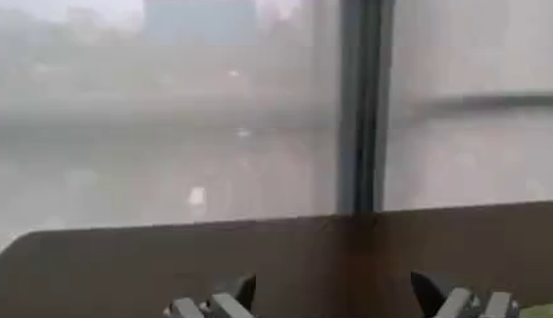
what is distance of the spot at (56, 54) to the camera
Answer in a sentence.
The spot at (56, 54) has a depth from the camera of 73.0 centimetres.
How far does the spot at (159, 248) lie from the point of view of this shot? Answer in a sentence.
The spot at (159, 248) is at a depth of 57.8 centimetres.
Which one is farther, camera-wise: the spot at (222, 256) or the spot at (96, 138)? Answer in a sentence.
Ranking the spot at (222, 256) and the spot at (96, 138) by depth, the farther comes out as the spot at (96, 138).
